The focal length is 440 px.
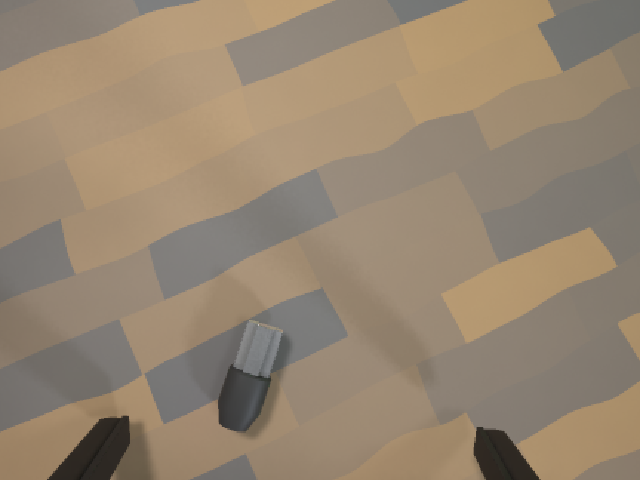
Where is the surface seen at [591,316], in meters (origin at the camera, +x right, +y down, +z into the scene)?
(0.099, 0.028, 0.163)

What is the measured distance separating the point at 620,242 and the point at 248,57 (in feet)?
0.507

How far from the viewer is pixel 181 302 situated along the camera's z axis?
0.150 meters

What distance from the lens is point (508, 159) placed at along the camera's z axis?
0.166m

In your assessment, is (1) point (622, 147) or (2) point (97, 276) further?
(1) point (622, 147)

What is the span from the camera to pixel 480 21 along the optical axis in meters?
0.170

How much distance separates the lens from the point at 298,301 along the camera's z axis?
0.504 feet

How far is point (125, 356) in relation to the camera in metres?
0.146

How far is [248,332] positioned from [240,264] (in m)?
0.024

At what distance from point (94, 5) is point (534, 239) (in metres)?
0.181

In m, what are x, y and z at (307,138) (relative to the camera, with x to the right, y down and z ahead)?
(-0.005, -0.037, 0.159)

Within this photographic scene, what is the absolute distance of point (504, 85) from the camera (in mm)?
168

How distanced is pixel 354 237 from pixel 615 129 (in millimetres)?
111

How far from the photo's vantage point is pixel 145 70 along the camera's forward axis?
0.509 feet

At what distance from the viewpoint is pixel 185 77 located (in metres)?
0.156

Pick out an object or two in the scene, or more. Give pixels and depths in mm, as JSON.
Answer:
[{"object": "plug", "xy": [249, 377], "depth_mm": 137}]
